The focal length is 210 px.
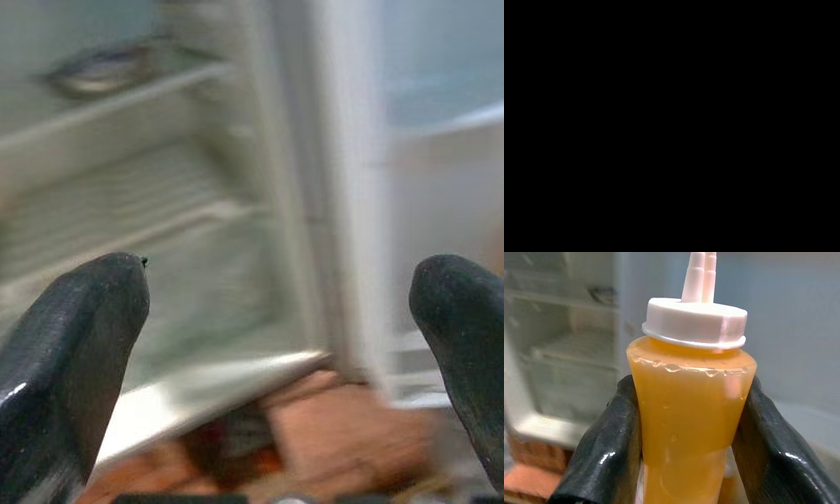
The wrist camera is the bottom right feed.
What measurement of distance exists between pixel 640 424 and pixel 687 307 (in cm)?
4.1

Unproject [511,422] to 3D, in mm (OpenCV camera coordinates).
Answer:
(-491, 146, 649)

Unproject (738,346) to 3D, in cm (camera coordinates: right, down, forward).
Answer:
(2.1, -0.9, 6.7)

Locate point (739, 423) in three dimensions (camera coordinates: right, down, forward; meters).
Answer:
(0.025, 0.018, 0.079)

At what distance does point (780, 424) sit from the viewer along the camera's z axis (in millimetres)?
61

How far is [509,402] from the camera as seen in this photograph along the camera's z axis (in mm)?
622

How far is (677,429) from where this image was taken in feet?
0.23

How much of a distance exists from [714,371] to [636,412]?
2.8 centimetres

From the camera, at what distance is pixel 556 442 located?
63.9 centimetres

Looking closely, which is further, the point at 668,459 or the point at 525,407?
the point at 525,407

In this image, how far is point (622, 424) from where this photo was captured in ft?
0.20

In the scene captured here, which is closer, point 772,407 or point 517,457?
point 772,407

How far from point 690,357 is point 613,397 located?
2.9 cm

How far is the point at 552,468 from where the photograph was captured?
0.74 meters

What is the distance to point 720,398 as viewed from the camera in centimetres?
6.5

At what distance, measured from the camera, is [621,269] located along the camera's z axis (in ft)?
0.73

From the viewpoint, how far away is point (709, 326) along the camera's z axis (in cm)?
6.1

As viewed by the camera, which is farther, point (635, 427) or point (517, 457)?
point (517, 457)

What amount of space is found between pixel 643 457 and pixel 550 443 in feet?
2.25

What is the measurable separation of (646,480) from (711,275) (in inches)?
3.21
